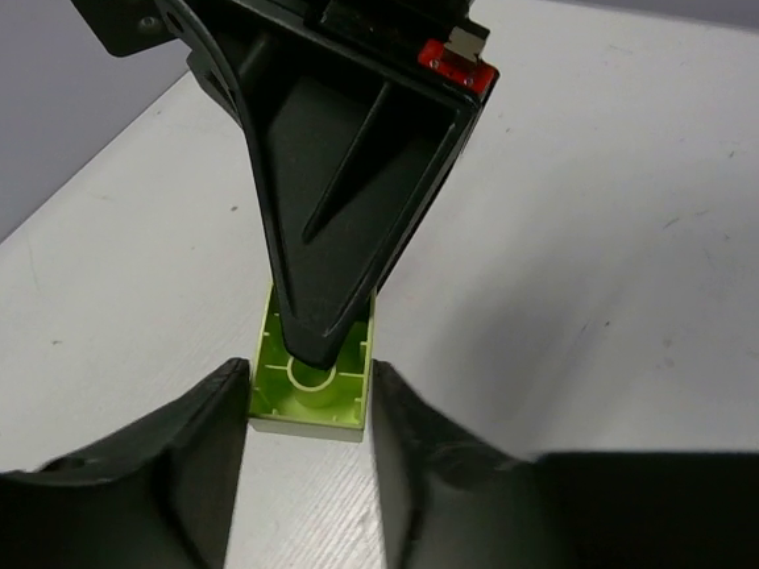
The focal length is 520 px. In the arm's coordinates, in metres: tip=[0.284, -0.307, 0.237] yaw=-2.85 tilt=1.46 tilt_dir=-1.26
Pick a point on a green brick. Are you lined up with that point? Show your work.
Green brick: at (301, 399)
Going straight down, the gripper lands at: (308, 370)
Error right in the picture ≈ -0.001 m
Error up in the picture ≈ -0.010 m
Picture right, in the arm's axes = (cos(yaw), sin(yaw)) = (cos(-2.85), sin(-2.85)) = (-0.958, -0.287)
Picture up, in the arm's axes = (-sin(yaw), cos(yaw)) = (0.287, -0.958)
Move = error right × picture right + error up × picture up = -0.001 × (-0.958, -0.287) + (-0.010) × (0.287, -0.958) = (-0.002, 0.010) m
Target = tip + move = (0.284, -0.307) + (-0.002, 0.010) = (0.282, -0.297) m
Distance to move = √((-0.002)² + 0.010²) = 0.010 m
Lined up (within 0.02 m)? 0.010 < 0.02, so yes
